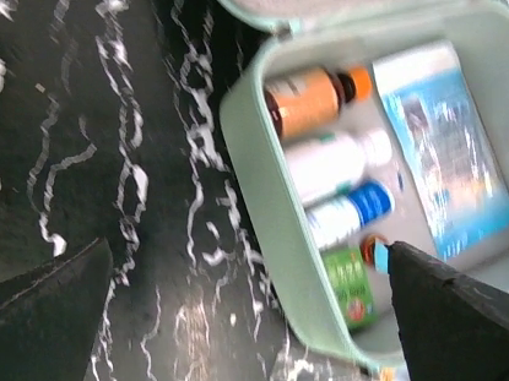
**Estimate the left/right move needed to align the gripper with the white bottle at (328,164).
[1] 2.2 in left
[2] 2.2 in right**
2

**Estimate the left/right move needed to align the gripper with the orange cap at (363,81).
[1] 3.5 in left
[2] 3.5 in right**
2

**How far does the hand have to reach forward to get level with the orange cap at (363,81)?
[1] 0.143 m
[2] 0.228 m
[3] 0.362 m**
2

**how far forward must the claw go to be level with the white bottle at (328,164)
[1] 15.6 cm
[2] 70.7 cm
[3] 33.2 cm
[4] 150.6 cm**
1

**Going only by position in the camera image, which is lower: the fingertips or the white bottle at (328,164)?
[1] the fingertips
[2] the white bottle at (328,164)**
1

